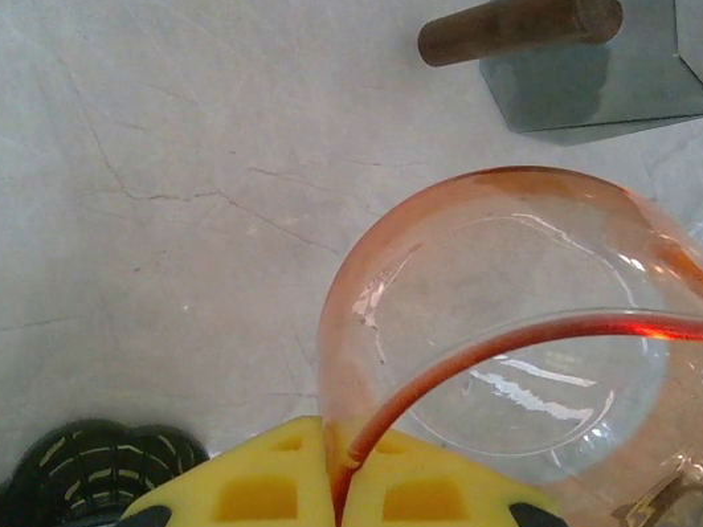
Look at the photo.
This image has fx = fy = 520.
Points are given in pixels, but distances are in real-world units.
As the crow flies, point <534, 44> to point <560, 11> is 1.9 centimetres.
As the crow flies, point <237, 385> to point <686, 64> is 21.1 centimetres.
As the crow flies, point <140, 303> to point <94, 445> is 5.5 centimetres.
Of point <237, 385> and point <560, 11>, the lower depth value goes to point <560, 11>.
